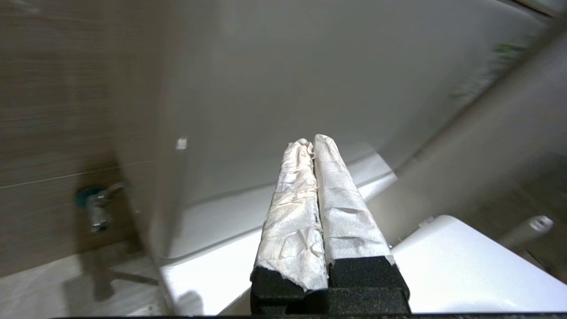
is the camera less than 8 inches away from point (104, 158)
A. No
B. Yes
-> A
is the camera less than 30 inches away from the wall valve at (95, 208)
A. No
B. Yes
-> B
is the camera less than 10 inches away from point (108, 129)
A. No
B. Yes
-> A
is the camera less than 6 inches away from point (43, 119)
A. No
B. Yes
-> A
